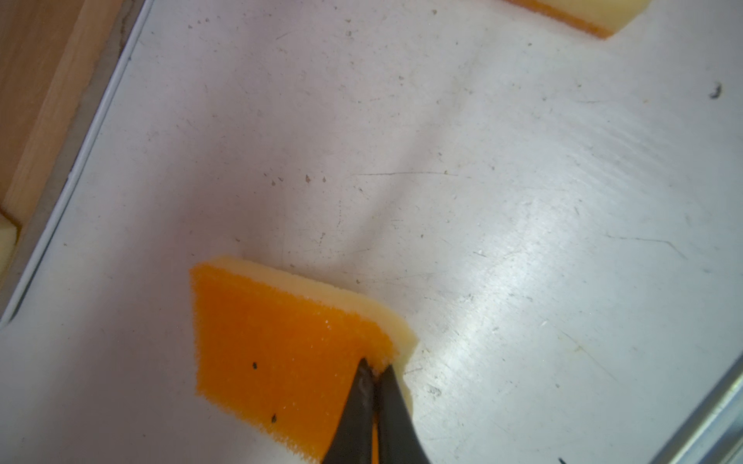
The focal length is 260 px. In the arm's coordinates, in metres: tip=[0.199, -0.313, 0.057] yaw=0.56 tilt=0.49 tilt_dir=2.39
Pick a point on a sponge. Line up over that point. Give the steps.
Sponge: pixel (269, 350)
Spot straight below the gripper: (383, 326)
Gap right in the image ≈ -0.049 m
Gap up in the image ≈ 0.000 m
Image right, in the arm's axes = (cos(yaw), sin(yaw)) = (cos(0.56), sin(0.56)) = (0.847, 0.531)
Image up, in the arm's axes = (-sin(yaw), cos(yaw)) = (-0.531, 0.847)
Move = gap right × image right + gap up × image up = -0.049 × (0.847, 0.531) + 0.000 × (-0.531, 0.847) = (-0.042, -0.026) m
Goal = tip + move = (0.199, -0.313) + (-0.042, -0.026) = (0.157, -0.339) m
Distance to move = √((-0.042)² + (-0.026)²) = 0.049 m
Lined up before the move (within 0.02 m)? 0.049 ≥ 0.02, so no
